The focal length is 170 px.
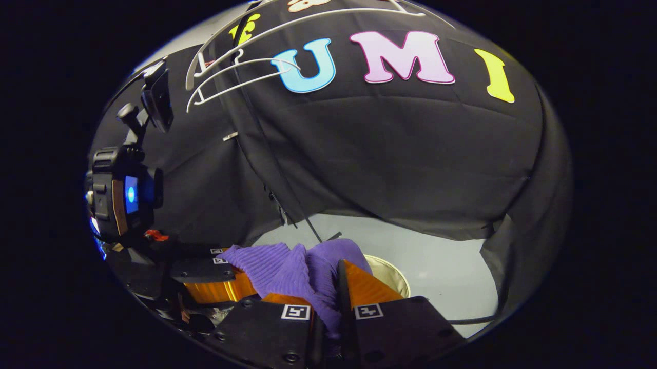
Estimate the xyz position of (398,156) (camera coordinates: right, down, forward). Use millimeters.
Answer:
(327, -173, 712)

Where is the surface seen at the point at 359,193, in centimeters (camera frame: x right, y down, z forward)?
(18.0, 3.6, 98.1)

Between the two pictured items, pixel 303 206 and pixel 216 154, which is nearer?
pixel 216 154

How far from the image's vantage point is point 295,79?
2.036 ft

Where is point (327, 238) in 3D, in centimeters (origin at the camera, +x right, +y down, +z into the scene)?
(-1.2, 39.0, 109.2)

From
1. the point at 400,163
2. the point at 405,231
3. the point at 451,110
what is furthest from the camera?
the point at 405,231

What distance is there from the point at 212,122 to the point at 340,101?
0.785 m

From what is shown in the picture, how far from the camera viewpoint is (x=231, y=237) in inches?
43.37

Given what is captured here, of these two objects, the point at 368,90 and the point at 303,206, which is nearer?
the point at 368,90

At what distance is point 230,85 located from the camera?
621 mm

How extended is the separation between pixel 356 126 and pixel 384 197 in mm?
490

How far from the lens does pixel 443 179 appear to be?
666 mm

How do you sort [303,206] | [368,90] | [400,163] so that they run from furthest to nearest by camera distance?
[303,206] → [400,163] → [368,90]

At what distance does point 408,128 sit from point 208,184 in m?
1.237

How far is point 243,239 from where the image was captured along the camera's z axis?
120.1 cm

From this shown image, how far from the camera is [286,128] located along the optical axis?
83.0 cm

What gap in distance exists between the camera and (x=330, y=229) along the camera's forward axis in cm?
113.6

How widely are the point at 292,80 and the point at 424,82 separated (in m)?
0.602

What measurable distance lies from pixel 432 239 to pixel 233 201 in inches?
55.55

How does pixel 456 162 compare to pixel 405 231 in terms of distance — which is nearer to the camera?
pixel 456 162

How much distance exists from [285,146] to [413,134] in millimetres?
694

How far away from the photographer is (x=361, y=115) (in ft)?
2.148

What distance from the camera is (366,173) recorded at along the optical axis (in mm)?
874
